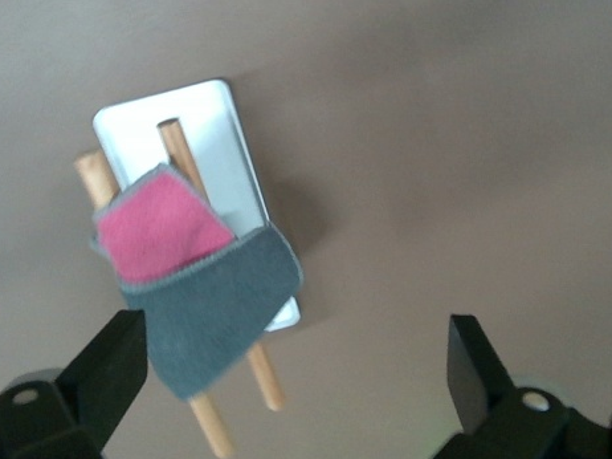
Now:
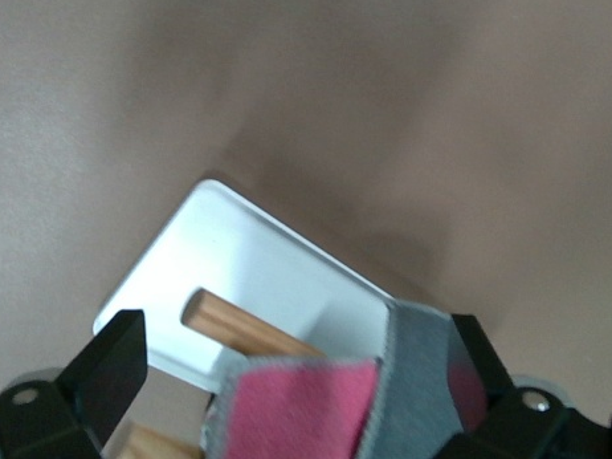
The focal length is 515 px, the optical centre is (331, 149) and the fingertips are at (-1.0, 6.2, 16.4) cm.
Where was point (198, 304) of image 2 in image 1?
[170, 122]
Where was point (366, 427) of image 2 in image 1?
[202, 259]
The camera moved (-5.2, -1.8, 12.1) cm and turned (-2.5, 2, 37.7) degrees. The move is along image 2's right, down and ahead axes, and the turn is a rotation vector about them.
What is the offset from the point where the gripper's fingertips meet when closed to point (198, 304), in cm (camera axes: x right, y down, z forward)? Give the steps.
In image 1: (170, 122)
Lens distortion: small
Without the rotation = (170, 122) rotated by (2.5, -2, -37.7) degrees = (162, 212)
Shift in y = 212 − 304 = -92 px
Pixels from centre = 212 − 149 = 63 px
Depth = (focal length × move down − pixels from centre × move ahead) ÷ shift = (515 × (-1.8) − 63 × 12.1) ÷ (-92) = (-927 − 762.3) ÷ (-92) = -1689.3 ÷ (-92) = 18.4 cm
Right of the camera = (x − centre x) × depth ÷ focal length = (198 − 331) × 18.4 ÷ 515 = -4.8 cm
Down from the camera = (y − centre y) × depth ÷ focal length = (304 − 149) × 18.4 ÷ 515 = 5.5 cm
From the fingertips = (right, down, depth) − fingertips = (-4.8, 5.5, 18.4) − (-1.0, 6.2, 16.4) = (-3.8, -0.7, 2.0) cm
Between the fingers? no
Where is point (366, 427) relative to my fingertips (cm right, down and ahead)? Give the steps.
In image 1: (202, 259)
Lens distortion: small
Without the rotation = (202, 259) rotated by (2.5, -2, -37.7) degrees = (273, 299)
Shift in y = 299 − 427 = -128 px
Pixels from centre = 299 − 149 = 150 px
Depth = (focal length × move down − pixels from centre × move ahead) ÷ shift = (515 × (-1.8) − 150 × 12.1) ÷ (-128) = (-927 − 1815) ÷ (-128) = -2742 ÷ (-128) = 21.4 cm
Right of the camera = (x − centre x) × depth ÷ focal length = (366 − 331) × 21.4 ÷ 515 = 1.5 cm
Down from the camera = (y − centre y) × depth ÷ focal length = (427 − 149) × 21.4 ÷ 515 = 11.6 cm
From the fingertips = (right, down, depth) − fingertips = (1.5, 11.6, 21.4) − (-1.0, 6.2, 16.4) = (2.5, 5.4, 5.0) cm
Between the fingers? no
